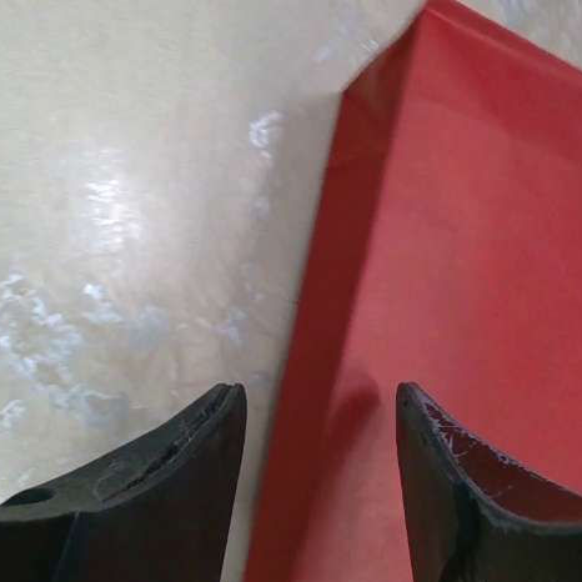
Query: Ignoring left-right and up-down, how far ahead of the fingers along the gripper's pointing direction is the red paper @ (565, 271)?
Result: 0.057 metres
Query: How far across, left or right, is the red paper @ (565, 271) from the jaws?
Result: right by 0.087 metres
